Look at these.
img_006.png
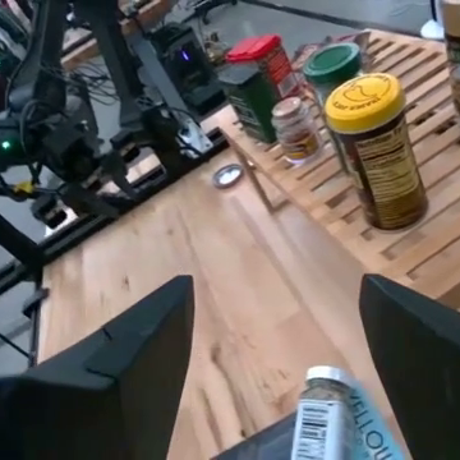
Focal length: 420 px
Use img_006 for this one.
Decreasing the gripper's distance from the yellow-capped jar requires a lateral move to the right.
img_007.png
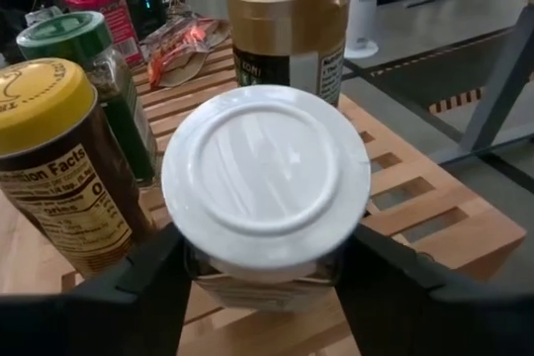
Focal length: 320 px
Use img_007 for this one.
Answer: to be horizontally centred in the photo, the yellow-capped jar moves right.
